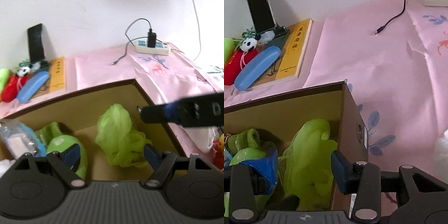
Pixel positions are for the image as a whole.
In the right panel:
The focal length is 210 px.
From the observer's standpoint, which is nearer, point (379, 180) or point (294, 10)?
point (379, 180)

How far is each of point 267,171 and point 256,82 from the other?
0.443 m

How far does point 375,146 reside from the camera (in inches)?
11.56

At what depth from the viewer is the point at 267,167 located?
0.338ft

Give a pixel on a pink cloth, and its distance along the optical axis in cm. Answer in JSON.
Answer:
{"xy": [405, 76], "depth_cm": 34.3}

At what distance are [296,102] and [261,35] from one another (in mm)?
401

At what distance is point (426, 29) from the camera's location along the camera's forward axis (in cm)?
38.8

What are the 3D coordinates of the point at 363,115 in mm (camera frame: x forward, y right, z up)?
(334, 45, -6)

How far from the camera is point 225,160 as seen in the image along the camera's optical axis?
12.01 inches

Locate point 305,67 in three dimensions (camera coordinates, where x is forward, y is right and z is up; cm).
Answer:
(45.7, -6.6, 9.8)

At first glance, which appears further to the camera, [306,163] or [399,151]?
[399,151]

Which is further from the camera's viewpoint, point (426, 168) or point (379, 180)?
point (426, 168)

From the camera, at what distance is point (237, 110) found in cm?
29.6

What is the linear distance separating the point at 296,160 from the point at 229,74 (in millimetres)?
457

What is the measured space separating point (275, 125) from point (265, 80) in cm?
21.5

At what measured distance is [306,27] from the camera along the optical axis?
56.8cm

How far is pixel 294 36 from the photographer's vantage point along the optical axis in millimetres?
563

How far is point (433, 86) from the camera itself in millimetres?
305
